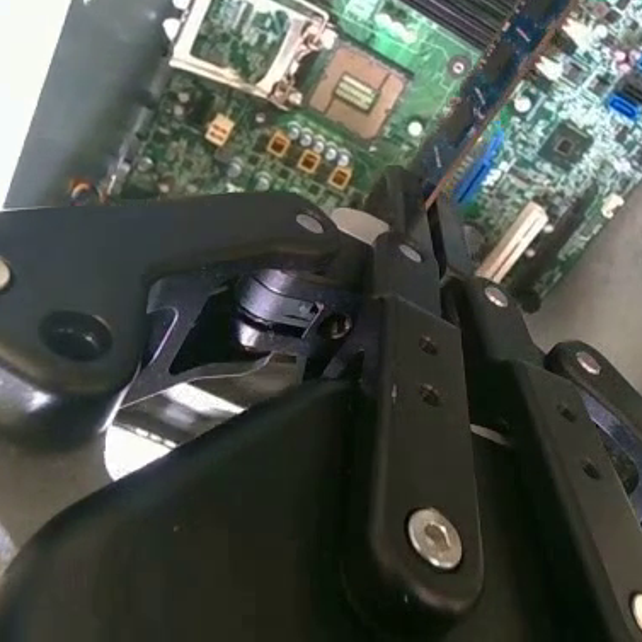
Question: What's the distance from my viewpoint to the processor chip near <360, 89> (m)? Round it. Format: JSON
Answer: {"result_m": 0.35}

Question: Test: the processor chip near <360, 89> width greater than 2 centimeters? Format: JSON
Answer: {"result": true}

